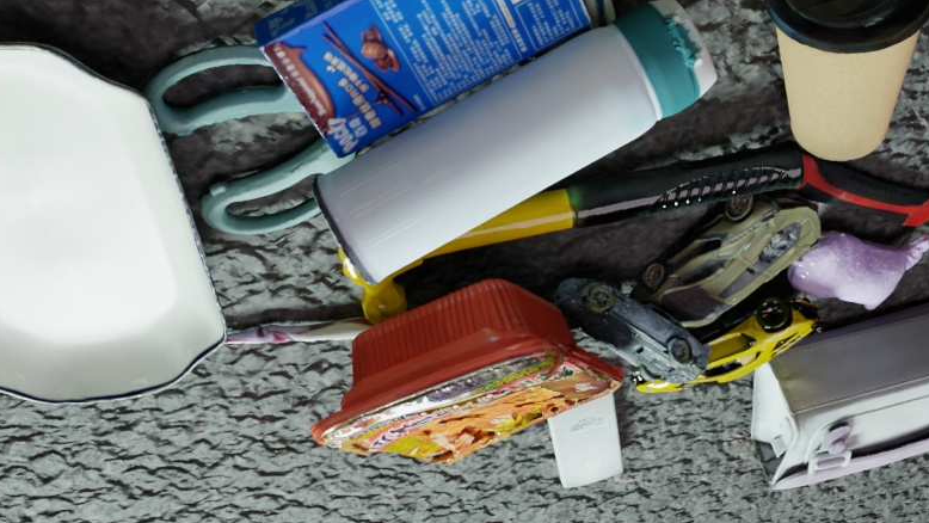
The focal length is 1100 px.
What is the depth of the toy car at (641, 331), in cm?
77.9
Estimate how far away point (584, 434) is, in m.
0.897
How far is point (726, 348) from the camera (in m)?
0.819
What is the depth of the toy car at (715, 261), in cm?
78.2
